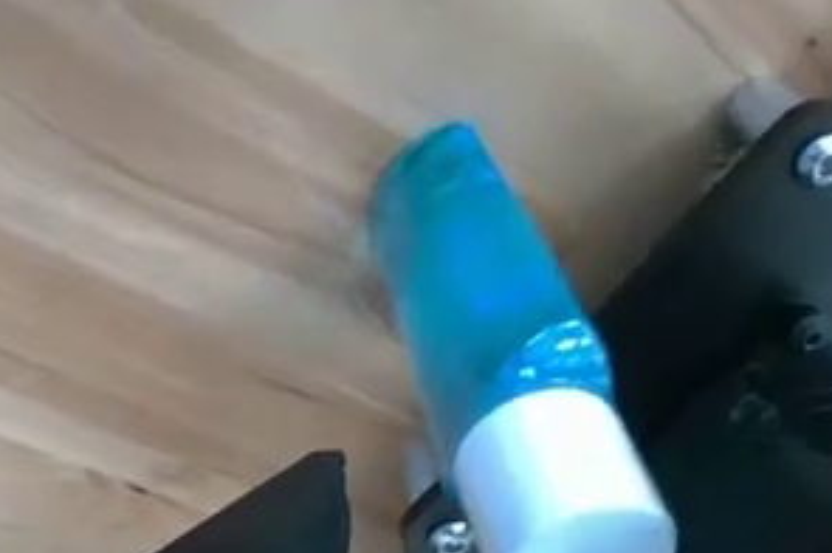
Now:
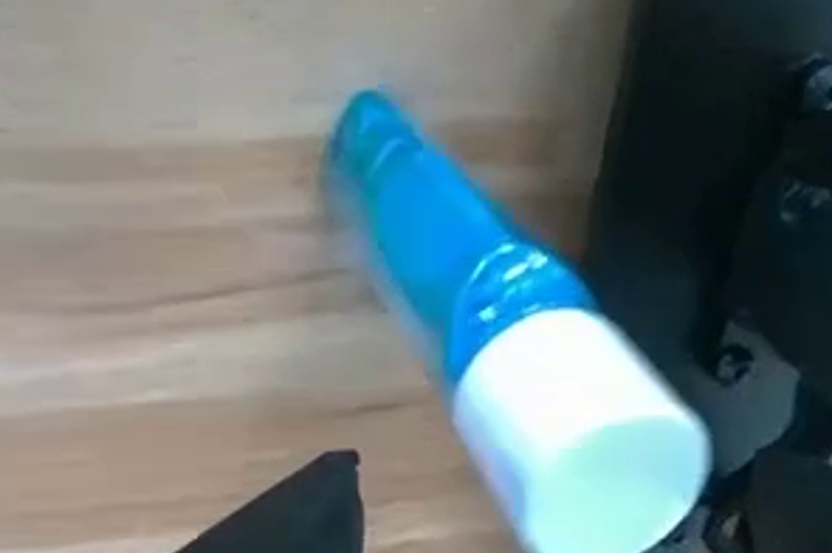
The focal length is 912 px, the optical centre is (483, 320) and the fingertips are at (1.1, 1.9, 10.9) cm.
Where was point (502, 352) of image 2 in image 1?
[533, 408]
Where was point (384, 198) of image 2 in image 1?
[451, 223]
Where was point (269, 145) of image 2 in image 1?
[355, 117]
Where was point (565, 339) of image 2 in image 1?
[588, 421]
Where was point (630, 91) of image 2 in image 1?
[672, 251]
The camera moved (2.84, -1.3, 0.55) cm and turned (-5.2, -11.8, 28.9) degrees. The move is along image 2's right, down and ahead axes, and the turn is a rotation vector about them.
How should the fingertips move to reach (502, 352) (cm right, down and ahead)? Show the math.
Match in image 1: (533, 408)
Lens distortion: small
Corrected for the turn = (533, 408) rotated by (5.2, 11.8, -28.9) degrees = (735, 246)
Shift in x = 735 - 502 = 233 px
Pixels from centre = 735 - 483 = 252 px
Depth = (focal length · move right - pixels from centre · move ahead) / shift = (912 · 2.84 - 252 · 0.55) / 233 = (2590.08 - 138.6) / 233 = 2451.48 / 233 = 10.5 cm
Right of the camera = (x - centre x) · depth / focal length = (502 - 483) · 10.5 / 912 = 0.2 cm
Down from the camera = (y - centre y) · depth / focal length = (352 - 320) · 10.5 / 912 = 0.4 cm
Offset = (right, down, depth) - fingertips = (0.2, 0.4, 10.5) - (1.1, 1.9, 10.9) = (-0.9, -1.5, -0.4) cm
If I closed now, would that point be between the fingertips? maybe
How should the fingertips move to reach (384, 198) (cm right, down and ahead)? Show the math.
Match in image 1: (451, 223)
Lens distortion: small
Corrected for the turn = (451, 223) rotated by (5.2, 11.8, -28.9) degrees = (568, 122)
Shift in x = 568 - 384 = 184 px
Pixels from centre = 568 - 483 = 85 px
Depth = (focal length · move right - pixels from centre · move ahead) / shift = (912 · 2.84 - 85 · 0.55) / 184 = (2590.08 - 46.75) / 184 = 2543.33 / 184 = 13.8 cm
Right of the camera = (x - centre x) · depth / focal length = (384 - 483) · 13.8 / 912 = -1.5 cm
Down from the camera = (y - centre y) · depth / focal length = (198 - 320) · 13.8 / 912 = -1.8 cm
Offset = (right, down, depth) - fingertips = (-1.5, -1.8, 13.8) - (1.1, 1.9, 10.9) = (-2.6, -3.7, 2.9) cm
If I closed now, would that point be between the fingertips? no
